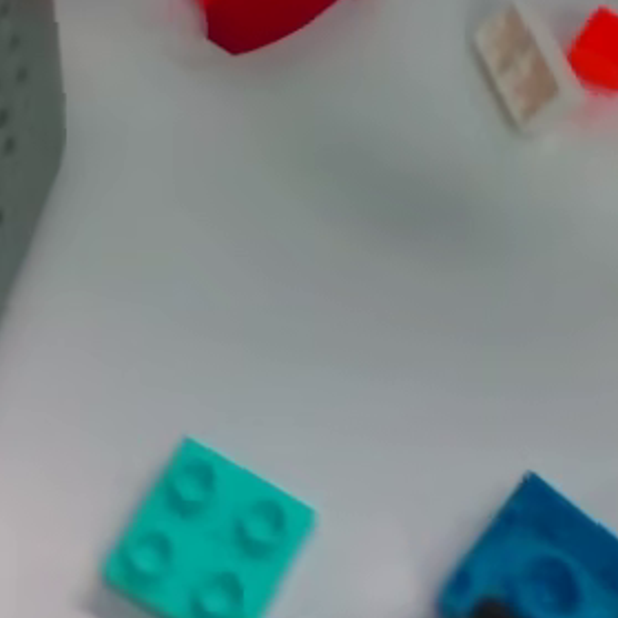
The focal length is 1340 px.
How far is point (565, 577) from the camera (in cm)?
26.0
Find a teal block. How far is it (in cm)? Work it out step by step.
Position in the image: (213, 539)
Edges: (142, 506), (275, 586)
Size in the image = √((275 − 142)² + (586 − 506)²) = 155 px
Actual size ≈ 3.0 cm
Distance = focal length × actual size ÷ size in the image = 1340 × 3.0 ÷ 155 = 25.9 cm
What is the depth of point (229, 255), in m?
0.311
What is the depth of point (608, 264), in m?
0.312
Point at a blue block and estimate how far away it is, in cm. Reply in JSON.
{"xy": [568, 577], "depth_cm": 26.0}
